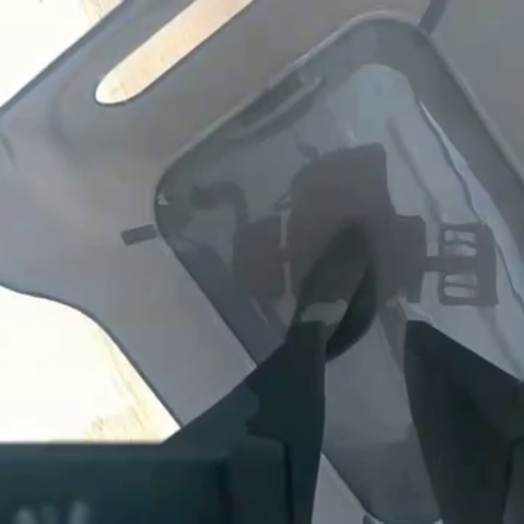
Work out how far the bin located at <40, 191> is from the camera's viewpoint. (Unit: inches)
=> Depth: 6.9 inches.
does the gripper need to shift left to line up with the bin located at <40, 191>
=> yes
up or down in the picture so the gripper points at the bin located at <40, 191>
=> Go up to aim at the bin located at <40, 191>.
